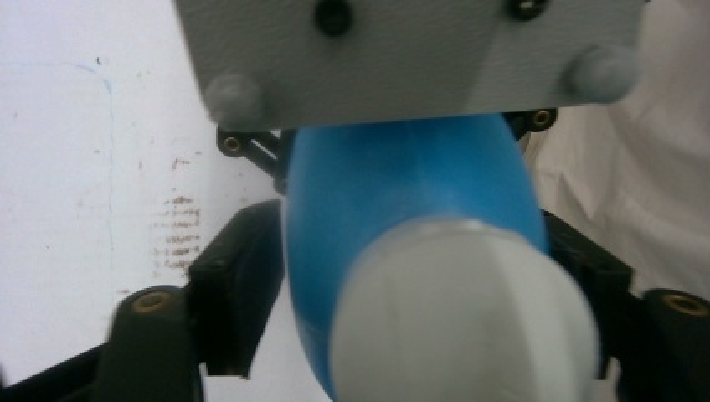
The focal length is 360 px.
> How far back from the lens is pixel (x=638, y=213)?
around 33.4 cm
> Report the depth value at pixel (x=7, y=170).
around 31.2 cm
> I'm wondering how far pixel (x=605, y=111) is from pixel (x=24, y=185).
around 55.5 cm
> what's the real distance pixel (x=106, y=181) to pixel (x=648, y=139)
around 49.4 cm
